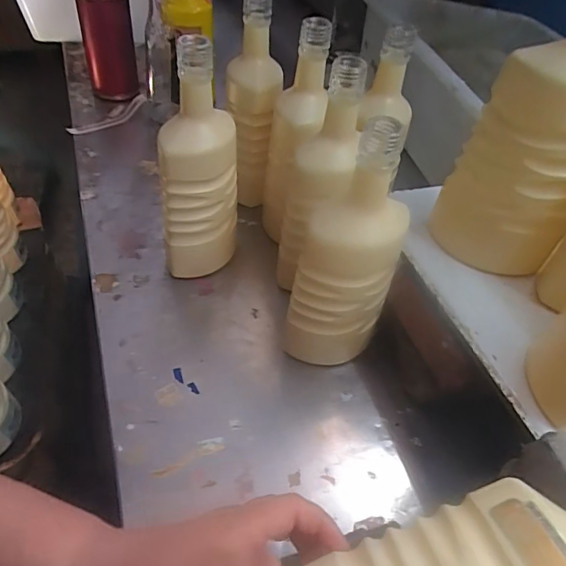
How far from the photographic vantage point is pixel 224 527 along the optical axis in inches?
10.71

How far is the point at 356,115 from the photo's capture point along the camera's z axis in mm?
416

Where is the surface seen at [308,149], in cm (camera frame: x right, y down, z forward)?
(2.5, -13.4, 46.4)

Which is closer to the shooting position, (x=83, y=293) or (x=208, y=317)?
(x=208, y=317)

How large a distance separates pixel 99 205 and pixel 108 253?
0.09 metres

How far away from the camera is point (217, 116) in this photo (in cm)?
45.5

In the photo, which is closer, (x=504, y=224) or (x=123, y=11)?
(x=504, y=224)

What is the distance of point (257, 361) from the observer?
1.600 feet

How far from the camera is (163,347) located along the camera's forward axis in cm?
48.4

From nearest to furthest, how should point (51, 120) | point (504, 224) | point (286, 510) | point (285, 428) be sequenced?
point (286, 510) < point (504, 224) < point (285, 428) < point (51, 120)

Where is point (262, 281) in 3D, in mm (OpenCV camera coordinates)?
(-26, -2, 568)

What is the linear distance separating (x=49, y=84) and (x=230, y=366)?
1231 millimetres

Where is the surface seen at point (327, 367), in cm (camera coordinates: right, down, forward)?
(4.7, 8.9, 49.0)

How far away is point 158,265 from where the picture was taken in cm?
55.9

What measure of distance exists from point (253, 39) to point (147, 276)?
0.30m

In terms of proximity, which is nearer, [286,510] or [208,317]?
[286,510]

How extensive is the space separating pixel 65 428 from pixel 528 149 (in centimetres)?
81.0

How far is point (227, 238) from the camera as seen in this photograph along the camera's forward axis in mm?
538

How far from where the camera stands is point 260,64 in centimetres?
52.3

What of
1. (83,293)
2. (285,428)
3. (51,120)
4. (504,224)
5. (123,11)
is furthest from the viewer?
(51,120)

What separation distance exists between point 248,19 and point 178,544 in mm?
484

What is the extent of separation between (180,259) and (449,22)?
66.9 centimetres

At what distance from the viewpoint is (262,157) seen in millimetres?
590
